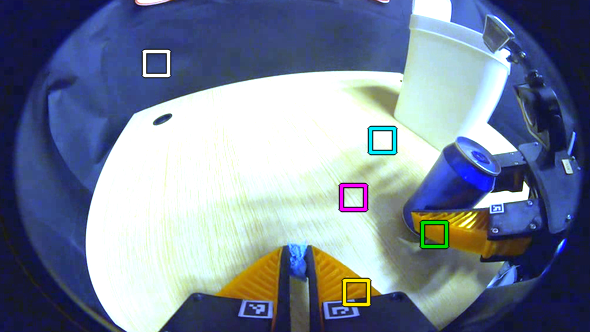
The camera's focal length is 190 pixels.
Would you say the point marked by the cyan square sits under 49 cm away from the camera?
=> yes
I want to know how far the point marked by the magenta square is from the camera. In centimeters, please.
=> 24.4 cm
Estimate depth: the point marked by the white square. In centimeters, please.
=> 34.5 cm
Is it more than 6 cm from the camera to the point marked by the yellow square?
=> yes
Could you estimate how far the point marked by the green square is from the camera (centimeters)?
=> 11.8 cm
